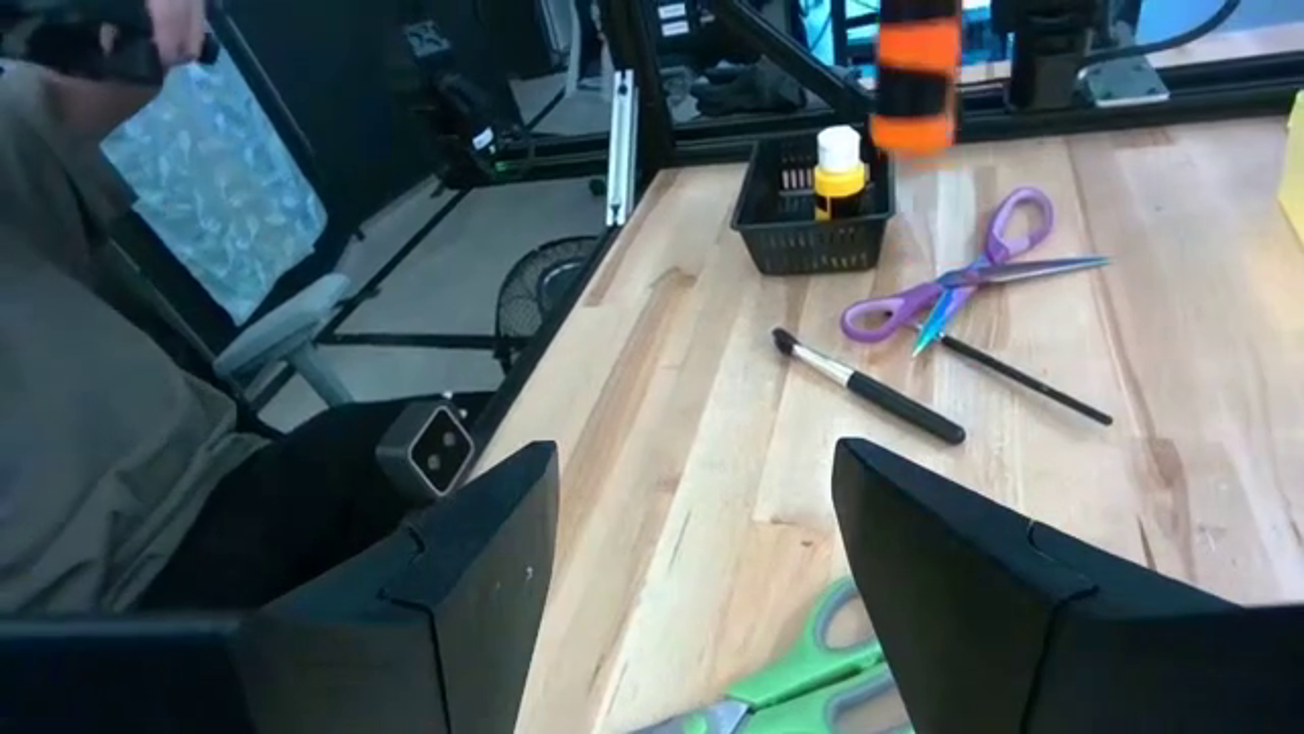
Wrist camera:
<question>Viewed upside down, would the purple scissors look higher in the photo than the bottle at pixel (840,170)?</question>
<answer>Yes.</answer>
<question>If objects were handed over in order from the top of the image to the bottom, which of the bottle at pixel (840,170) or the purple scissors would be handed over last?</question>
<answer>The purple scissors.</answer>
